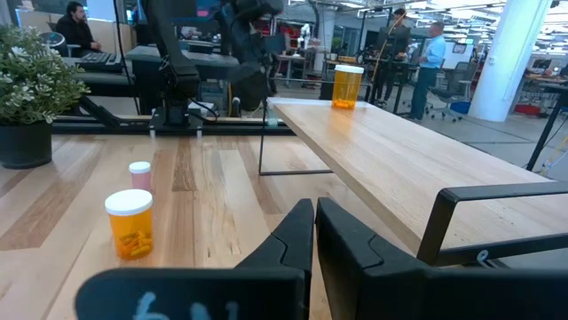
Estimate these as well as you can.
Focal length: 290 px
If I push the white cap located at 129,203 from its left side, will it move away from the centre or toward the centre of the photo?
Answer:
Toward the centre
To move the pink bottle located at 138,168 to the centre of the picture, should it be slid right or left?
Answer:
Right
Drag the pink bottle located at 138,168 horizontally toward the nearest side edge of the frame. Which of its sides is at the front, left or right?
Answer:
Left
